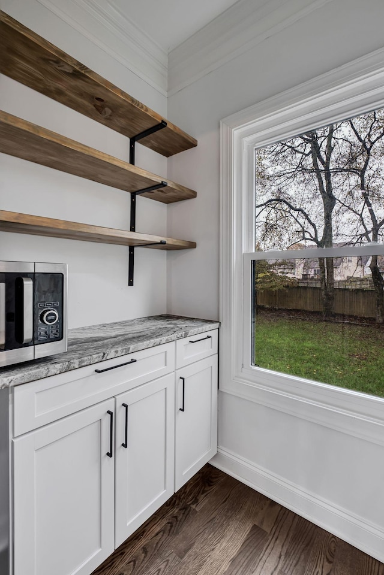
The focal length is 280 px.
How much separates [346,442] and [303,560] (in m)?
0.53

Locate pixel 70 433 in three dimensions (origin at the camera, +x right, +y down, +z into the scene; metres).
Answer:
(-0.43, 0.52, 1.00)

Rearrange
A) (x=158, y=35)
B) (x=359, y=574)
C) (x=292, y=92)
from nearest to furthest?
(x=359, y=574) < (x=292, y=92) < (x=158, y=35)

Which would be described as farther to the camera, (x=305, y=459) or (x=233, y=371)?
(x=233, y=371)

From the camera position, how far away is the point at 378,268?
1312 millimetres

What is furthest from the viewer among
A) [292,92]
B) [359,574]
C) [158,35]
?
[158,35]

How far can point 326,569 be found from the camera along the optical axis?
1188mm

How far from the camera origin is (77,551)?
40.6 inches

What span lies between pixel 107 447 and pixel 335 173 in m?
1.66

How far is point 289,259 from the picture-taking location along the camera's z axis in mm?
1581

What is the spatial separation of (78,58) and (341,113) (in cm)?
142

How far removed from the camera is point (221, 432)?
1809 millimetres

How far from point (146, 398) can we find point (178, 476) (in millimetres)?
547

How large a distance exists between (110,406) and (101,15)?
6.80 feet

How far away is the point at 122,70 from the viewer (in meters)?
1.75

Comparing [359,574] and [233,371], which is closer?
[359,574]

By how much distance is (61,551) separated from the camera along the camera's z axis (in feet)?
3.23

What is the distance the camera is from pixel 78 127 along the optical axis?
4.99 feet

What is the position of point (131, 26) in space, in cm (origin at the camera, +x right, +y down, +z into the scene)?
(-37, -159, 170)

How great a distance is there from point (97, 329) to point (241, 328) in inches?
33.4

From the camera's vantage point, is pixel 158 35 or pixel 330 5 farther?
pixel 158 35

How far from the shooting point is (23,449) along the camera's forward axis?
2.86 feet

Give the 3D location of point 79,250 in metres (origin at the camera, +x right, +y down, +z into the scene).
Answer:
(-0.62, -0.21, 1.55)
